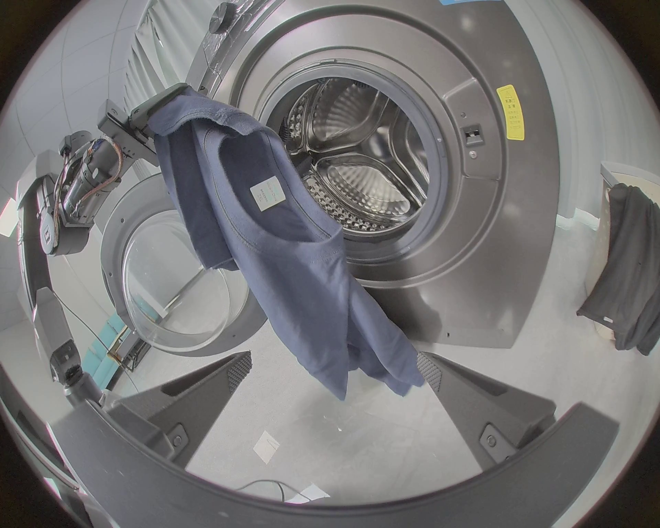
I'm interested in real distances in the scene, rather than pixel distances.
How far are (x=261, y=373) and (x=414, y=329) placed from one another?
0.573 meters

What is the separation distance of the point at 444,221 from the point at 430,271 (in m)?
0.095

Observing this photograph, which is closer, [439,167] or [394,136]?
[439,167]

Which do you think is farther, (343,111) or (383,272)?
(343,111)

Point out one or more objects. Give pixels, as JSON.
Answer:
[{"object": "navy shirt", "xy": [296, 275]}]

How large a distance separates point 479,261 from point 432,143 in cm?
17.2

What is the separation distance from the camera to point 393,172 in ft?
1.485

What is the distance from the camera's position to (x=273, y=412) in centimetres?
45.1

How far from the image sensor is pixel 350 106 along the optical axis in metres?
0.382

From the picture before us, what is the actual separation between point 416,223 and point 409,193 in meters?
0.306

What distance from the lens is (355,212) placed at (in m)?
0.589

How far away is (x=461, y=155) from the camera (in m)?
0.148

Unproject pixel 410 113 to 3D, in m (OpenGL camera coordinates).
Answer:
(0.083, 0.157, -0.142)

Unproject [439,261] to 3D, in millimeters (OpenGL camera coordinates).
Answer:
(170, 3, -252)

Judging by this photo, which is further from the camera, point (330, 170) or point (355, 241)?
point (330, 170)

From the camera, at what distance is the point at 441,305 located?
303 millimetres

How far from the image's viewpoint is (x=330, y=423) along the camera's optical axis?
36.9 centimetres

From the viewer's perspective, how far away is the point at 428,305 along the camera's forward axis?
32.4 cm
